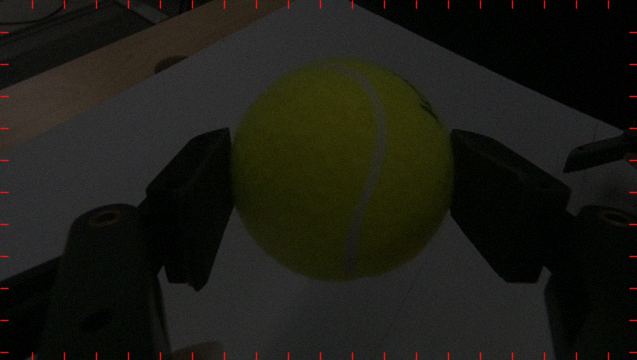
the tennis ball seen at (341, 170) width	55 mm.
